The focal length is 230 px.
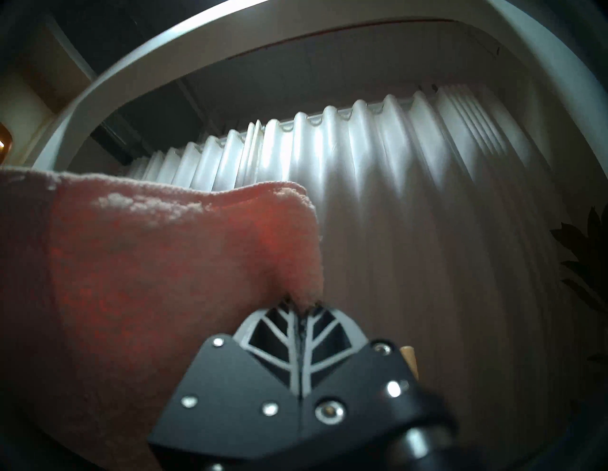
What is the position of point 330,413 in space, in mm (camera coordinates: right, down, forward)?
(7, 44, 52)

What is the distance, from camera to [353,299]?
1.078 m

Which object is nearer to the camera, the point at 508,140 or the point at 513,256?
the point at 513,256

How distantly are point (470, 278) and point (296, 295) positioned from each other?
114.2cm

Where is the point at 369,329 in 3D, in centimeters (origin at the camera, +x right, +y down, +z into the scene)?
(30.5, 42.6, 99.3)

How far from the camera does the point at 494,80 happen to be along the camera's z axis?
149.1 cm

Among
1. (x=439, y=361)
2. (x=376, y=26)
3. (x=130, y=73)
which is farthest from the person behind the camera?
(x=376, y=26)

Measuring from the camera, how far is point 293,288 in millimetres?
117

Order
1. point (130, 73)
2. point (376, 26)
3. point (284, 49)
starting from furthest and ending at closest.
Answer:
point (284, 49), point (376, 26), point (130, 73)

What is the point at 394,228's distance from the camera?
1180 mm

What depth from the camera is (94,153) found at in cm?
214.0

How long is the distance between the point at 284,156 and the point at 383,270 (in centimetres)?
107.9

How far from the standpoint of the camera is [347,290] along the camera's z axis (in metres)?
1.107

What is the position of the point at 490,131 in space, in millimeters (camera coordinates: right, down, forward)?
(1213, -650, 1274)

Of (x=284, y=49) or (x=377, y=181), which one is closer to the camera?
(x=377, y=181)

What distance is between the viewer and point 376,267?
1114mm

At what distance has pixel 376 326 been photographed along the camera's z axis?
988 mm

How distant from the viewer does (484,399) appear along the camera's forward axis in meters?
0.707

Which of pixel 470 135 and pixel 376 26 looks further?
pixel 376 26

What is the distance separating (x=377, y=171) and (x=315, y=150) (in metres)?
0.476

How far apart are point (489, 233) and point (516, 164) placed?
0.558 metres

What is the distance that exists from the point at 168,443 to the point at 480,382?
45.31 inches

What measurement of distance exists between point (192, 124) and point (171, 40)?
1737mm
